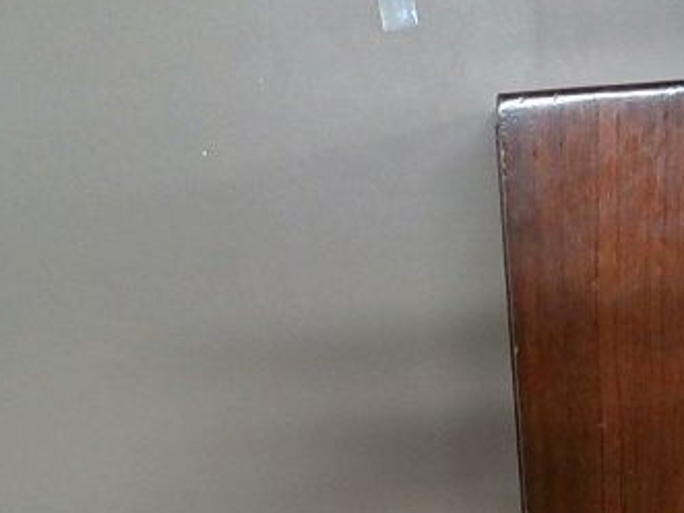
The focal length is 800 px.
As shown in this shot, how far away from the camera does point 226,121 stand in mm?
576

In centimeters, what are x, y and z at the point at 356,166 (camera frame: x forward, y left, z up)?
(56.4, -1.2, 6.2)

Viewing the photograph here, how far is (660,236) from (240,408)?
36.1 centimetres

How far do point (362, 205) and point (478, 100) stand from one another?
0.108 meters

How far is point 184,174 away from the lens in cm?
58.6

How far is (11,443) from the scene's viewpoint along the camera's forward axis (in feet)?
2.085

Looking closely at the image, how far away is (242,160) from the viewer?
577mm

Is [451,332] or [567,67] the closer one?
[567,67]

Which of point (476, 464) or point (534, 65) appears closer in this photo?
point (534, 65)

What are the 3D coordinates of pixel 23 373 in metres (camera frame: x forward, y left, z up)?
(0.626, 0.229, -0.086)

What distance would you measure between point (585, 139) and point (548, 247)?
4.9 centimetres

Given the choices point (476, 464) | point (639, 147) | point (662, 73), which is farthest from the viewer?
point (476, 464)

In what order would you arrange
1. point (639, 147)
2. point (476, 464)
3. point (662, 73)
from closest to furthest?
point (639, 147), point (662, 73), point (476, 464)

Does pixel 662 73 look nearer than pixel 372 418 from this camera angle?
Yes

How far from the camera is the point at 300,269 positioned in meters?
0.581

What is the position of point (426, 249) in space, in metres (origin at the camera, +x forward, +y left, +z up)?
(0.563, -0.061, 0.005)

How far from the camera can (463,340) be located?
0.567 meters

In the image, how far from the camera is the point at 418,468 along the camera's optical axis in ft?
1.921

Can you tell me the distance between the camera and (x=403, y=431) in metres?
0.584

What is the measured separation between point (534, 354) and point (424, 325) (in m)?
0.222

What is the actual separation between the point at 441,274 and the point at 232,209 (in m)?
0.153

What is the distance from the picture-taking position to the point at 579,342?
13.63 inches

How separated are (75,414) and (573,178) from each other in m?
0.437
